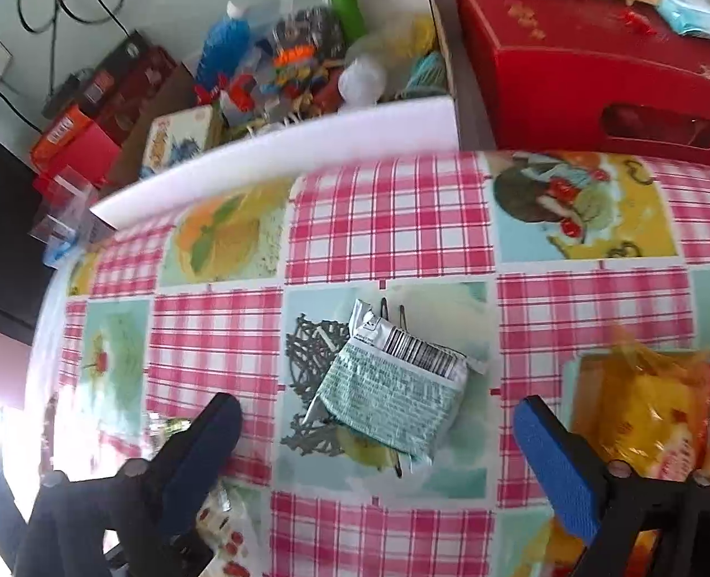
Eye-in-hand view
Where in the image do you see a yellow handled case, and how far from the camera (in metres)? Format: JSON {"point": null, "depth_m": null}
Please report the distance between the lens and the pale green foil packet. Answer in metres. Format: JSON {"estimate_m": 0.146}
